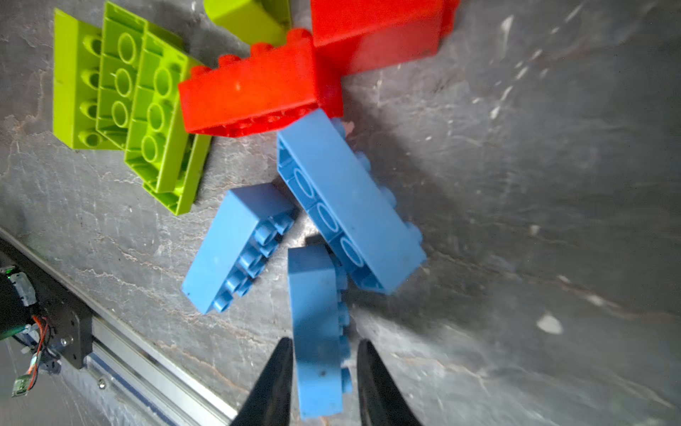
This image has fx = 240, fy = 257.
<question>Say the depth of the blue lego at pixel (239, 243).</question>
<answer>10.5 centimetres</answer>
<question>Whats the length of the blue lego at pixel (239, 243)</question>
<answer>7.0 centimetres</answer>
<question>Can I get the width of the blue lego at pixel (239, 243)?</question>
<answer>3.5 centimetres</answer>
